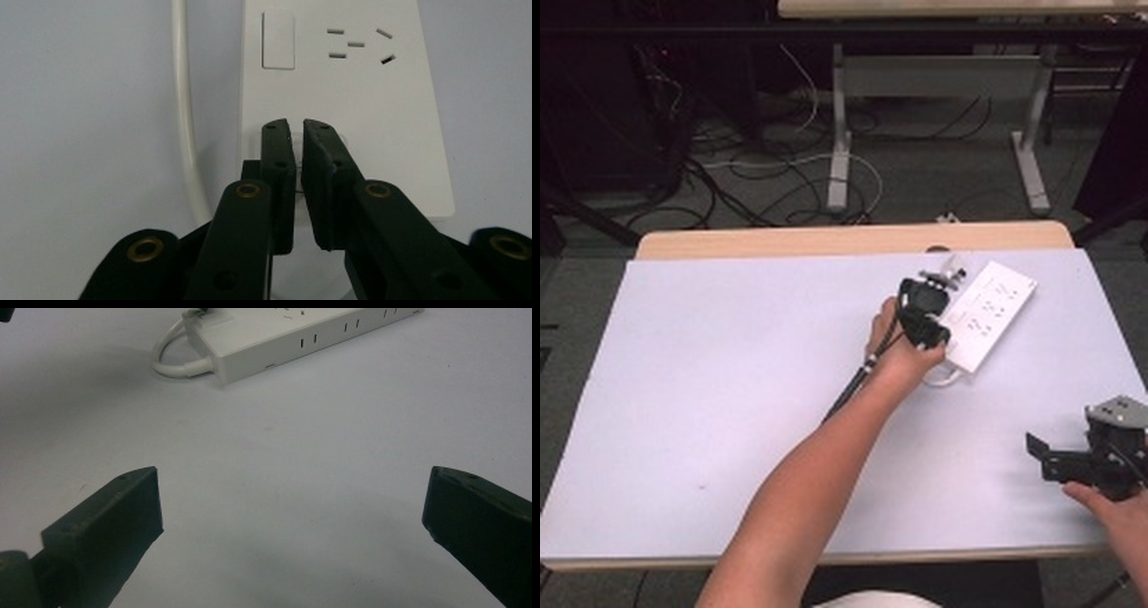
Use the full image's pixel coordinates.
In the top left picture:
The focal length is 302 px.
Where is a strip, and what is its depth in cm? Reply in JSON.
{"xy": [341, 86], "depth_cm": 12.3}
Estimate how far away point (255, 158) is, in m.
0.097
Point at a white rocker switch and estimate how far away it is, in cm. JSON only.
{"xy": [279, 41], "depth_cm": 13.0}
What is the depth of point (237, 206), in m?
0.068
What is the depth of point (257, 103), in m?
0.104
